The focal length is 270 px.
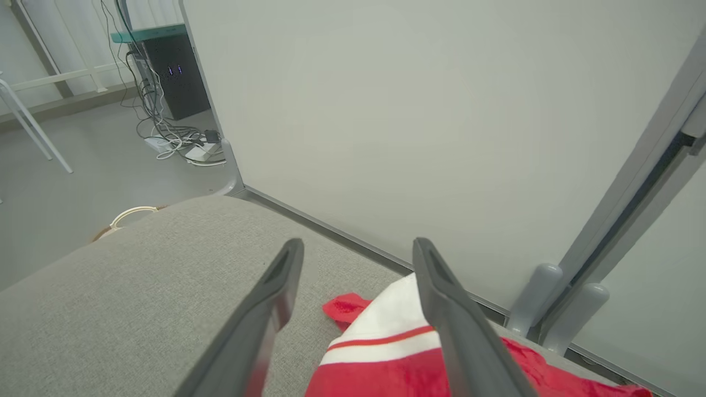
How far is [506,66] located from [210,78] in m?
0.749

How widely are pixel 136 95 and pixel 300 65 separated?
2266 millimetres

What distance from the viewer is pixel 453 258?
57.7 centimetres

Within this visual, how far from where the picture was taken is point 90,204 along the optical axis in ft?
3.407

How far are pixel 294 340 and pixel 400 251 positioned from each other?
471 mm

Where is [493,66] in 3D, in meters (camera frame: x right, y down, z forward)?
(0.193, -0.210, 0.364)

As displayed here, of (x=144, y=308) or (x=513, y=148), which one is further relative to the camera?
(x=513, y=148)

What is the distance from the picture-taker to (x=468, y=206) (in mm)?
495

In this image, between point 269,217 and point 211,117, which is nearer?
point 269,217

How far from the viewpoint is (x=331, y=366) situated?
6.38 inches

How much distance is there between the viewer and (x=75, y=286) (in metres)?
0.281

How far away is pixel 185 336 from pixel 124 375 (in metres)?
0.047

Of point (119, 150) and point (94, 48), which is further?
point (94, 48)

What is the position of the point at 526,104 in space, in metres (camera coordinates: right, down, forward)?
(0.237, -0.158, 0.363)

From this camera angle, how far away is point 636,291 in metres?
0.390

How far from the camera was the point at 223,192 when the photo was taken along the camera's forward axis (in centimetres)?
97.4

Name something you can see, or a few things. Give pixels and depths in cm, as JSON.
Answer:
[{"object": "pale panel", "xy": [413, 111], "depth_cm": 46.5}]

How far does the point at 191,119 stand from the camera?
1685mm
